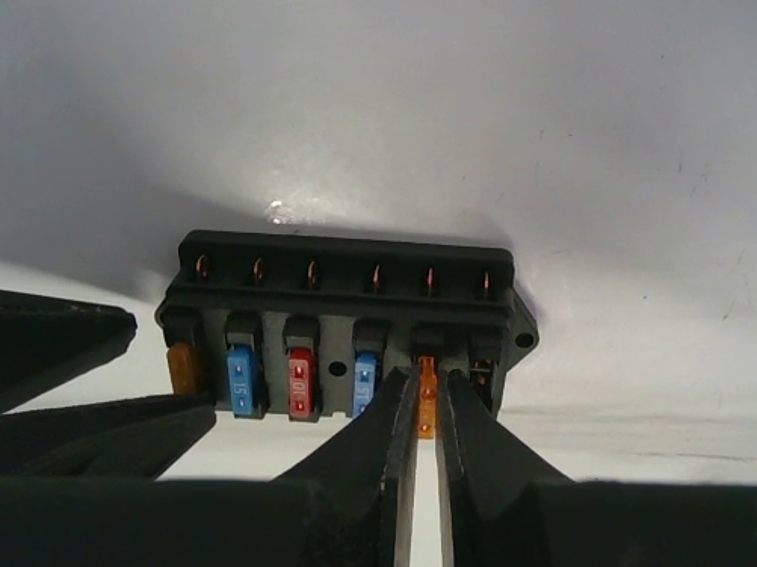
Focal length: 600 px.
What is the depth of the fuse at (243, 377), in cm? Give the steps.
True size: about 2.0 cm
Edge pixels: (241, 344), (247, 417)
Size in pixels = sqrt((247 - 241)^2 + (417 - 344)^2) = 73 px
Distance from the camera = focal length * true size / size in pixels = 600 * 2.0 / 73 = 16.4 cm
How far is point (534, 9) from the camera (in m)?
0.139
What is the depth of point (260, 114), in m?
0.154
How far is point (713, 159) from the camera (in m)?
0.157
